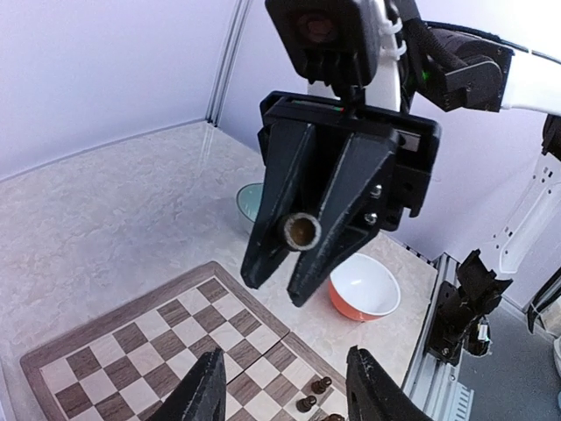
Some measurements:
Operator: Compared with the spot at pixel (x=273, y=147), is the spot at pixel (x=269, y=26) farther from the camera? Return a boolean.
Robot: true
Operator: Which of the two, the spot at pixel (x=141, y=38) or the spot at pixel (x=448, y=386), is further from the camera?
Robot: spot at pixel (x=141, y=38)
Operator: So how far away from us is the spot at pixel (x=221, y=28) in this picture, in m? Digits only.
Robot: 0.701
